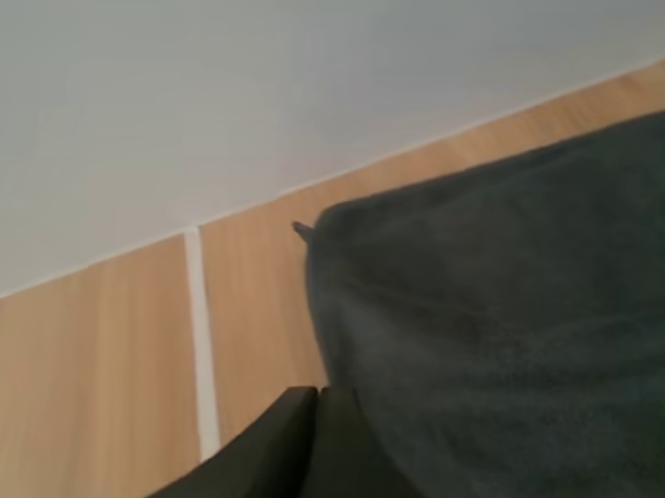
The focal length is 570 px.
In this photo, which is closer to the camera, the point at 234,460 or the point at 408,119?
the point at 234,460

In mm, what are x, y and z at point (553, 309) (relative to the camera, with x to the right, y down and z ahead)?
(140, 38, 349)

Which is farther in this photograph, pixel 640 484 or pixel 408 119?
pixel 408 119

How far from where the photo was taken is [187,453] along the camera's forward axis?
38.1cm

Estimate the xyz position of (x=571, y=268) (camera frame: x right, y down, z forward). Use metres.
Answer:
(0.157, 0.013, 0.364)

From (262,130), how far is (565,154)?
223 mm

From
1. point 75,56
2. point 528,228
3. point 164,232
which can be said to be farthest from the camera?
point 164,232

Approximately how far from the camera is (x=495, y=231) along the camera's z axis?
1.328 feet

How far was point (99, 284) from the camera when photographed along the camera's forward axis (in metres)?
0.51

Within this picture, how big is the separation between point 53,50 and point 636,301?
1.196 ft

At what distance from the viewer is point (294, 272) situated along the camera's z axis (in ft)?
1.48

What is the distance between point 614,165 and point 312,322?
24.6 centimetres

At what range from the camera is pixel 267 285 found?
17.79 inches

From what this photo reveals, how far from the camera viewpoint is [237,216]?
1.578 feet

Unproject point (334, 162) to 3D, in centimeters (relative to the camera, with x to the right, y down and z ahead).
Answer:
(0.2, -6.1, 40.5)

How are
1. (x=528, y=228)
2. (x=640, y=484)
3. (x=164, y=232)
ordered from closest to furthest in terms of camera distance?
1. (x=640, y=484)
2. (x=528, y=228)
3. (x=164, y=232)

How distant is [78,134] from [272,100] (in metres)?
0.12

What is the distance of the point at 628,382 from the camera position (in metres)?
0.30

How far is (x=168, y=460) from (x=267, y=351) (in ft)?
0.31

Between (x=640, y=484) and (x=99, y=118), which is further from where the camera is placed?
(x=99, y=118)

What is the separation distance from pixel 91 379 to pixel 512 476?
32.3cm

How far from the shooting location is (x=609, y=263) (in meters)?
0.36

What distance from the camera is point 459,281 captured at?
0.39 m
